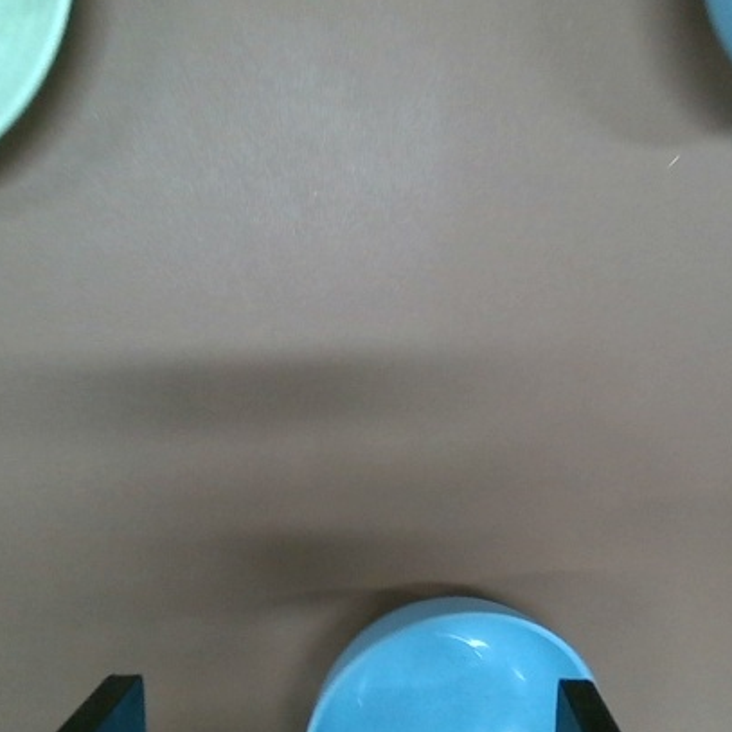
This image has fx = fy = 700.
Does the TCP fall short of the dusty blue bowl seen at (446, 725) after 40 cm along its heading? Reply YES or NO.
NO.
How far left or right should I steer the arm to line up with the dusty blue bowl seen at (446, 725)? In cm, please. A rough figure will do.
Approximately 3 cm to the right.
